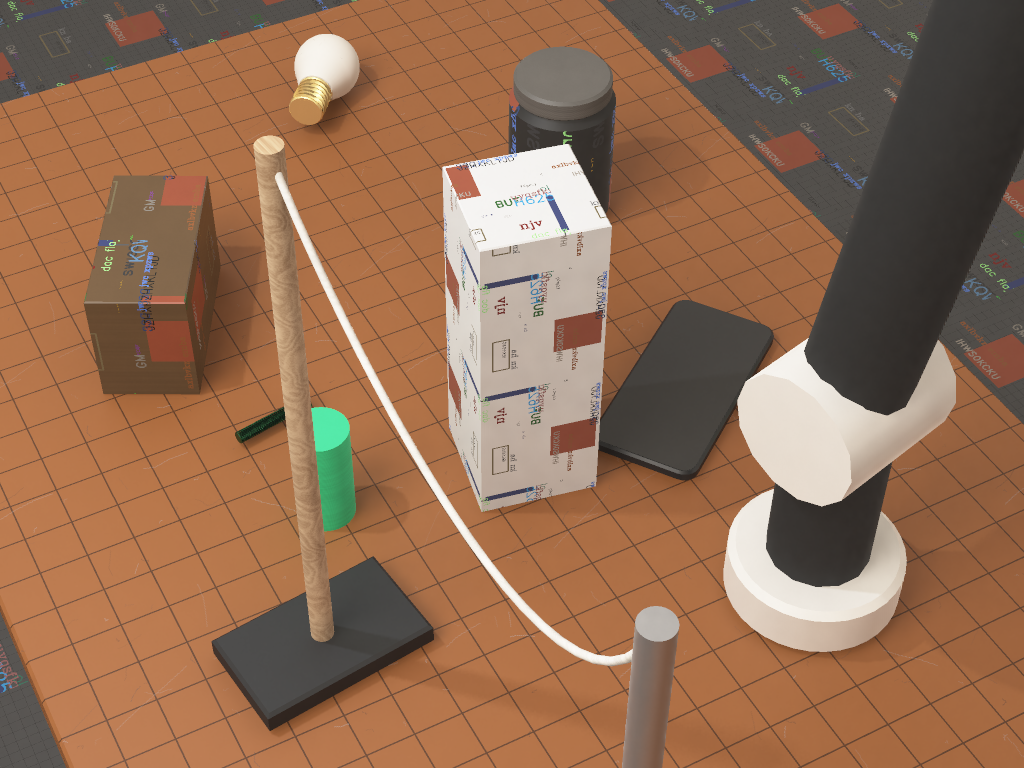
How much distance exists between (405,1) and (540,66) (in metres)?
0.287

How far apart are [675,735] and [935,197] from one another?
34.1 cm

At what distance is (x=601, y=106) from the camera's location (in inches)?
46.72

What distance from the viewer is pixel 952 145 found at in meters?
0.753

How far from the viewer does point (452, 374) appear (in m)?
1.075

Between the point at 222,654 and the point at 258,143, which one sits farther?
the point at 222,654

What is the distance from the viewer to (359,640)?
3.254ft

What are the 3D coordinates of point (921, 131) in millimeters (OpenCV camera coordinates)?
(171, -105, 759)

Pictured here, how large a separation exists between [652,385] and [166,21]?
1822mm

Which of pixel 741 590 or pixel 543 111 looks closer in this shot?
pixel 741 590

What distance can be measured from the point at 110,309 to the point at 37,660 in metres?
0.217

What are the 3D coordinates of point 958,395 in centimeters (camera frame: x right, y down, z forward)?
(28.1, 0.7, 114.7)

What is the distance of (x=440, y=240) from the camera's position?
1247 millimetres

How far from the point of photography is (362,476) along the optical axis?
1096 mm

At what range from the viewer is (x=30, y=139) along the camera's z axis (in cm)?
132.2

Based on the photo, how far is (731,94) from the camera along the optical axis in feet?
8.680

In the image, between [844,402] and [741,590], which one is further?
[741,590]
